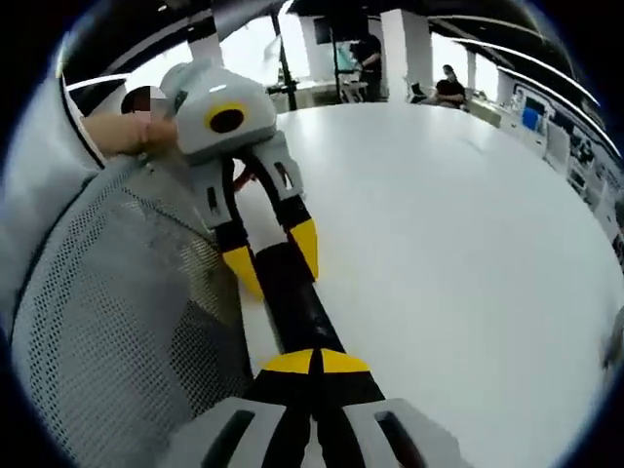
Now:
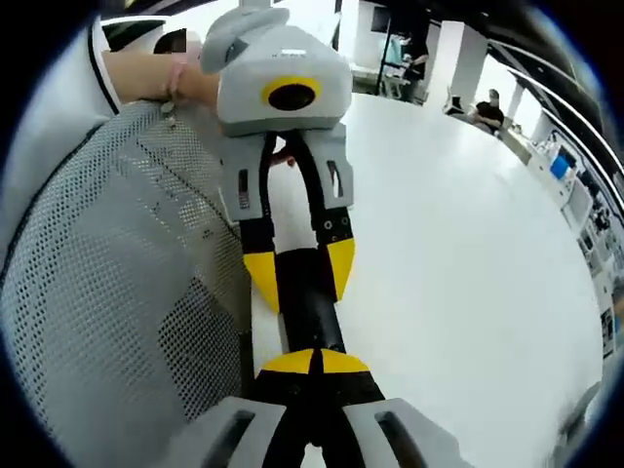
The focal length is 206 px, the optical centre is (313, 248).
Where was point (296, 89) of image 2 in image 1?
[229, 113]
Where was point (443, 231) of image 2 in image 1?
[417, 203]
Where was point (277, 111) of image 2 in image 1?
[221, 135]
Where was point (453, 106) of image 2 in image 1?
[415, 94]
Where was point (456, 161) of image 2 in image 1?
[422, 140]
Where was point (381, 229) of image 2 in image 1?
[355, 216]
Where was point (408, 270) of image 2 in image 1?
[388, 246]
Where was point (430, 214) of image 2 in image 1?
[401, 191]
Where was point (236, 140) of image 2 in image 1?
[201, 167]
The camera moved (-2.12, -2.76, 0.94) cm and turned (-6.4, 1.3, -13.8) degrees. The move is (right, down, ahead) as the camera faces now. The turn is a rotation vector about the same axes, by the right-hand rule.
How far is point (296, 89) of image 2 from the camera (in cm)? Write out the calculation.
In image 1: (229, 113)
Lens distortion: too large to triangulate
Estimated depth ≈ 7.1 cm
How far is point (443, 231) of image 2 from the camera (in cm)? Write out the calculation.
In image 1: (417, 203)
Lens distortion: too large to triangulate
Estimated depth ≈ 21.4 cm
